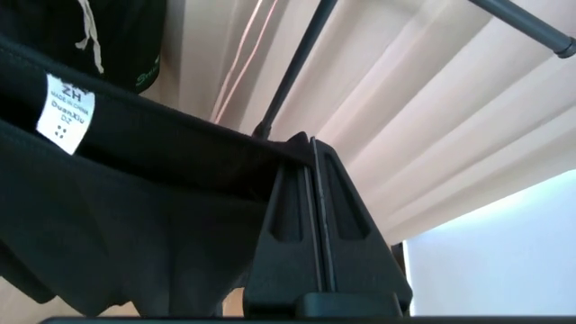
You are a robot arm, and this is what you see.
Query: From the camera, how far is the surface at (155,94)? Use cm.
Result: About 93.6 centimeters
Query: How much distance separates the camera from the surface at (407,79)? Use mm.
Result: About 742 millimeters
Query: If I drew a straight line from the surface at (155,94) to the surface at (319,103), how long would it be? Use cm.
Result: About 52.7 centimeters
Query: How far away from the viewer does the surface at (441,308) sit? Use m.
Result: About 1.148 meters
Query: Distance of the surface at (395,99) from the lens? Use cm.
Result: About 79.3 centimeters
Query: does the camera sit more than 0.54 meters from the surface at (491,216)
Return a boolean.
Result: True
